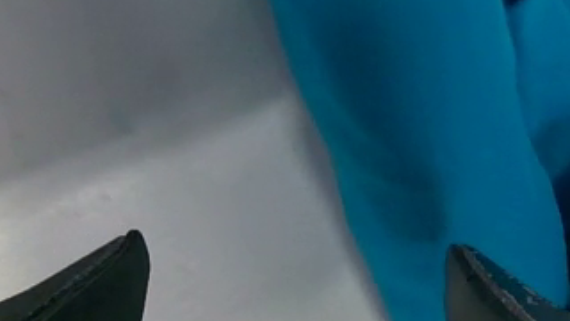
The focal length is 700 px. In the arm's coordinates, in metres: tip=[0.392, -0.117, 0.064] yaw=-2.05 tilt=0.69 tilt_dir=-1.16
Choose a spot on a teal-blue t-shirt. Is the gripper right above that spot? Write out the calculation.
Teal-blue t-shirt: pixel (414, 81)
Going straight down, the gripper lands at: (213, 177)
Gap right in the image ≈ 0.038 m
Gap up in the image ≈ 0.032 m
Image right, in the arm's axes = (cos(yaw), sin(yaw)) = (cos(-2.05), sin(-2.05)) = (-0.461, -0.887)
Image up, in the arm's axes = (-sin(yaw), cos(yaw)) = (0.887, -0.461)
Move = gap right × image right + gap up × image up = 0.038 × (-0.461, -0.887) + 0.032 × (0.887, -0.461) = (0.011, -0.048) m
New position = tip + move = (0.392, -0.117) + (0.011, -0.048) = (0.403, -0.165) m
Length of the move = √(0.011² + (-0.048)²) = 0.049 m
Lined up (within 0.02 m)? 0.049 ≥ 0.02, so no
